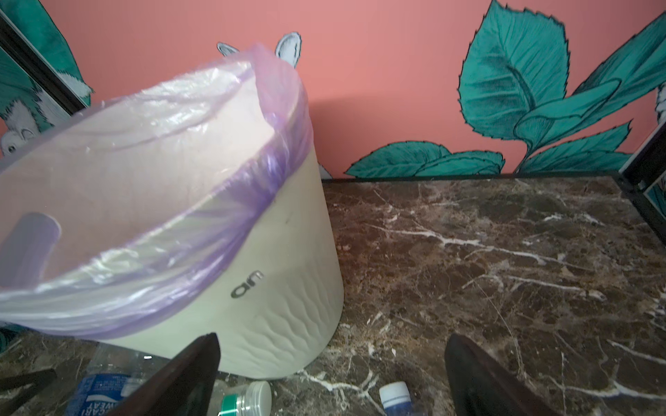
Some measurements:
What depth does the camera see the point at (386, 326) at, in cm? About 33.8 centimetres.
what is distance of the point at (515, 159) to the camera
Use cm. About 47.0 centimetres.
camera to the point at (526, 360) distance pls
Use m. About 0.280 metres.
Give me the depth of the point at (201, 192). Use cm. About 34.6 centimetres.
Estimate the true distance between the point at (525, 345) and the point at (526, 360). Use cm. About 1.6 centimetres.
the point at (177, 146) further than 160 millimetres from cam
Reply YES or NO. YES.
